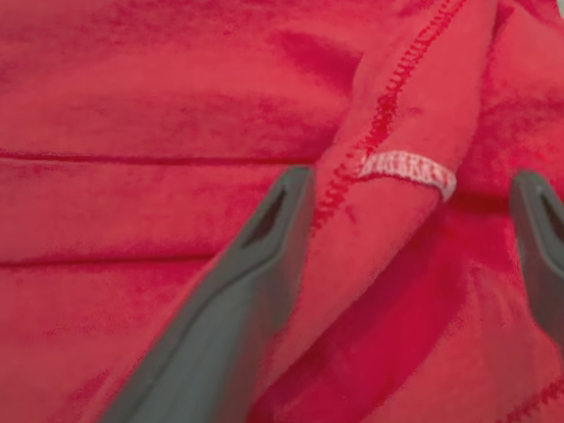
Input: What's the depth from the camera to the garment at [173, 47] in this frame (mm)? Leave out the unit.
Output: 153
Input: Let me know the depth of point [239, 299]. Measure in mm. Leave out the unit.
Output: 81
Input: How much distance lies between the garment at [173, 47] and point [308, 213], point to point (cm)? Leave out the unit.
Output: 7.9
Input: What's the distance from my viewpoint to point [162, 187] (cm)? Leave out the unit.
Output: 14.2
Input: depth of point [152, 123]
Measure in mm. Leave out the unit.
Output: 144
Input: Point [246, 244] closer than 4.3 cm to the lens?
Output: no
